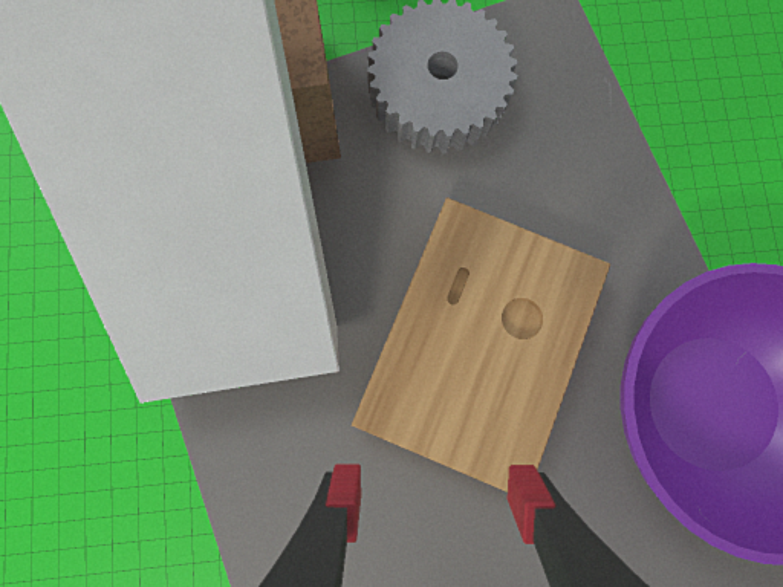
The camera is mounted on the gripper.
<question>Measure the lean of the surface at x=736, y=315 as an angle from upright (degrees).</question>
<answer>43</answer>
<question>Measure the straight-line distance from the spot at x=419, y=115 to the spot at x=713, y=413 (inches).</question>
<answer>5.9</answer>
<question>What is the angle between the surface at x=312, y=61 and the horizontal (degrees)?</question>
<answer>0</answer>
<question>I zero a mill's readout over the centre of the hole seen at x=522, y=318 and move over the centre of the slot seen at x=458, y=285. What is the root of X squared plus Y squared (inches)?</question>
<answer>1.0</answer>
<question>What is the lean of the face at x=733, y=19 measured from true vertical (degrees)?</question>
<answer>90</answer>
